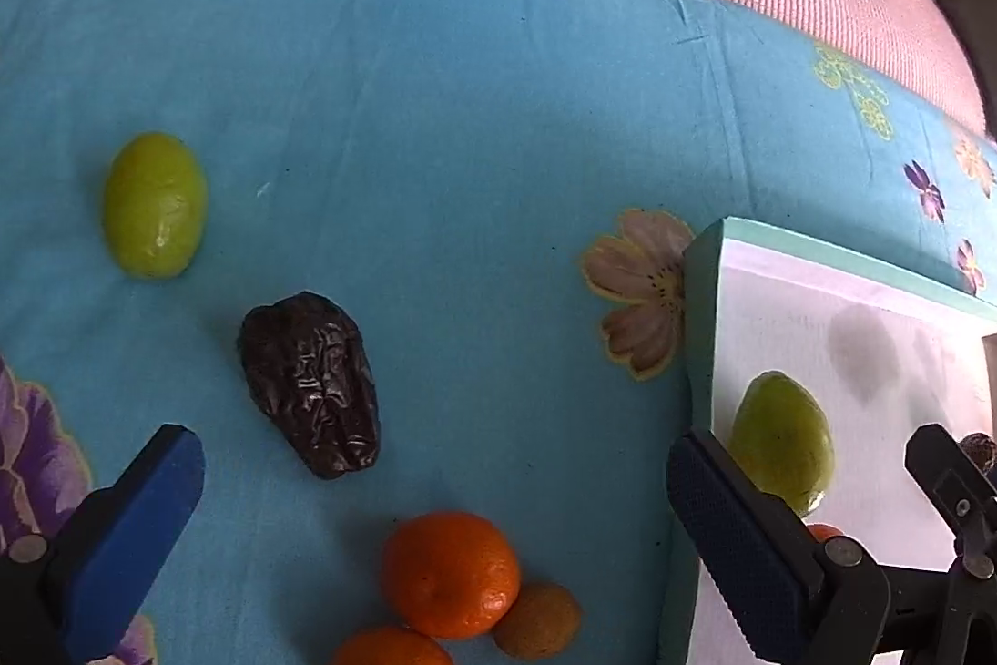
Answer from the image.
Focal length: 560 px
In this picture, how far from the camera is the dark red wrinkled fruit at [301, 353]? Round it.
0.15 metres
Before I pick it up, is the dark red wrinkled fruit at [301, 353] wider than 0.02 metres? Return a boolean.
true
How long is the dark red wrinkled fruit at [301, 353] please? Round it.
0.05 metres
